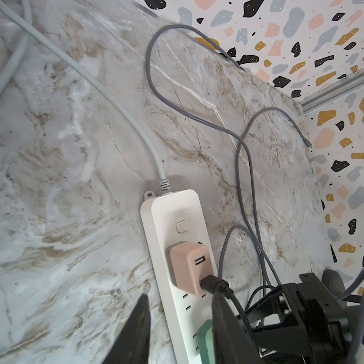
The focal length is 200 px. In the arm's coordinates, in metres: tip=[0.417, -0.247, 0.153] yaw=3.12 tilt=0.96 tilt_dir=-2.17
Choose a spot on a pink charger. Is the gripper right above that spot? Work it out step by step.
Pink charger: at (189, 267)
Spot straight below the gripper: (95, 278)
Error right in the image ~ 0.066 m
Error up in the image ~ 0.010 m
Image right, in the arm's axes = (cos(yaw), sin(yaw)) = (cos(3.12), sin(3.12)) = (-1.000, 0.022)
Image up, in the arm's axes = (-sin(yaw), cos(yaw)) = (-0.022, -1.000)
Move = error right * image right + error up * image up = 0.066 * (-1.000, 0.022) + 0.010 * (-0.022, -1.000) = (-0.066, -0.009) m
New position = tip + move = (0.417, -0.247) + (-0.066, -0.009) = (0.351, -0.256) m
Distance to move = sqrt((-0.066)**2 + (-0.009)**2) = 0.067 m
Lined up (within 0.02 m)? 0.067 >= 0.02, so no
